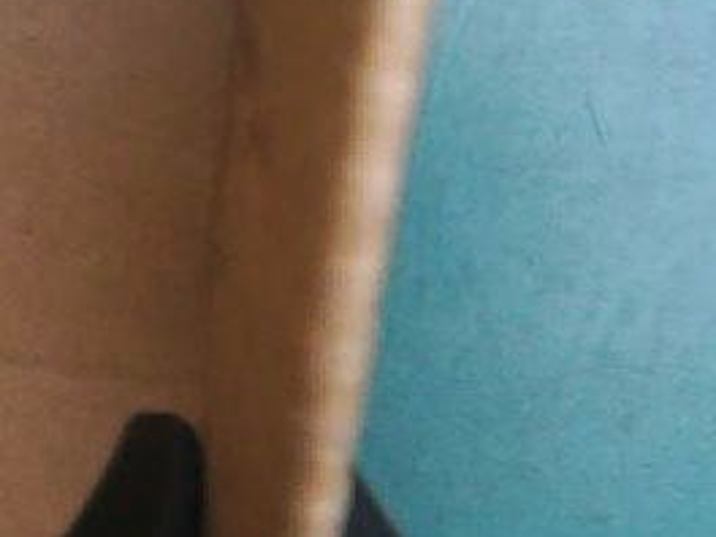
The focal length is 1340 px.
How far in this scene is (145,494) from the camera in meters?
0.101

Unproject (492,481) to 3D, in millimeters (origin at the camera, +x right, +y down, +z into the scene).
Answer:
(22, 35, 228)

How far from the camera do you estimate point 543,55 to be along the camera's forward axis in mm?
213

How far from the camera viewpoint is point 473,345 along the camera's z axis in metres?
0.223

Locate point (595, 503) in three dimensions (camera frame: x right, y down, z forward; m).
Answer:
(0.038, 0.038, 0.230)

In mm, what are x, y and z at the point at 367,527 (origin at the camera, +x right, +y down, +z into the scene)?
(1, 18, 99)

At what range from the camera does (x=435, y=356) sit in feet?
0.733

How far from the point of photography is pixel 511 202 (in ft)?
0.716

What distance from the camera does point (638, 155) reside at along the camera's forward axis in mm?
218

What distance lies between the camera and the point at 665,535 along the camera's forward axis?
232 millimetres

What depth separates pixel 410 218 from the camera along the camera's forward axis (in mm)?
218

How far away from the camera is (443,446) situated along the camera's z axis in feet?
0.744
